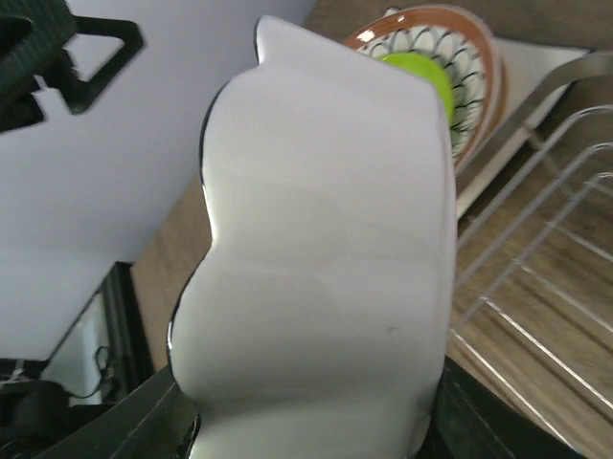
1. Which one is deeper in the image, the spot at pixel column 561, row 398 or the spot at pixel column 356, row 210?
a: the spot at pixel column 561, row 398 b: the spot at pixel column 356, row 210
a
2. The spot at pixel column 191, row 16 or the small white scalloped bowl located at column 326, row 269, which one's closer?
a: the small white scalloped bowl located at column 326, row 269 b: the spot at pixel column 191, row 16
a
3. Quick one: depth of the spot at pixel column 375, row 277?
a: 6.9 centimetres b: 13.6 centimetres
a
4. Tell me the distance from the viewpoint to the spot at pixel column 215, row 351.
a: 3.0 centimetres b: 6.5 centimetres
b
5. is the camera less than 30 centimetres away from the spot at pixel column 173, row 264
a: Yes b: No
b
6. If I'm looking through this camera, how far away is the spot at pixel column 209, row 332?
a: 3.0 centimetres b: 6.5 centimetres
b
